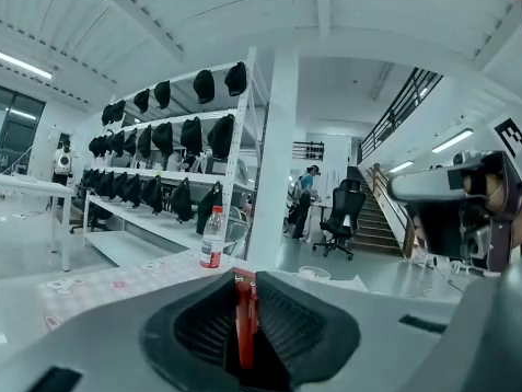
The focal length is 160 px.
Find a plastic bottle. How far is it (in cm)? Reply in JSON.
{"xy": [211, 245], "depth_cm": 47.7}
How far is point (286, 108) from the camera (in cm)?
136.8
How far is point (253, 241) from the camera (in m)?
1.290
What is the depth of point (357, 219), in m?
2.133
